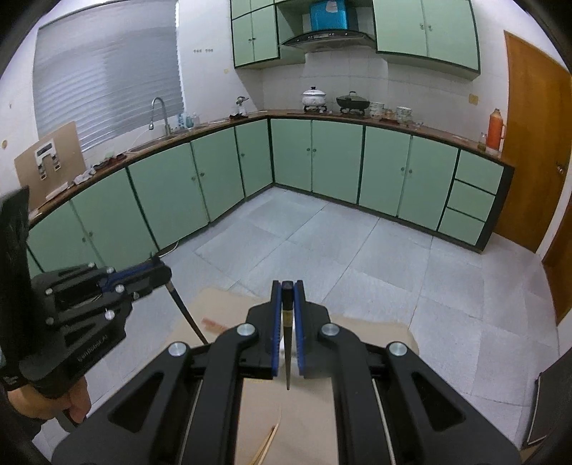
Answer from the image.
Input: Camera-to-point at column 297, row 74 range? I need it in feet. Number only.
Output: 6.4
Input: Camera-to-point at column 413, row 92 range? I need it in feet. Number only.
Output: 4.6
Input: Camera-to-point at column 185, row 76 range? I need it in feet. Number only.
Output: 5.0
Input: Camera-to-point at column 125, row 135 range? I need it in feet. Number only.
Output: 4.4
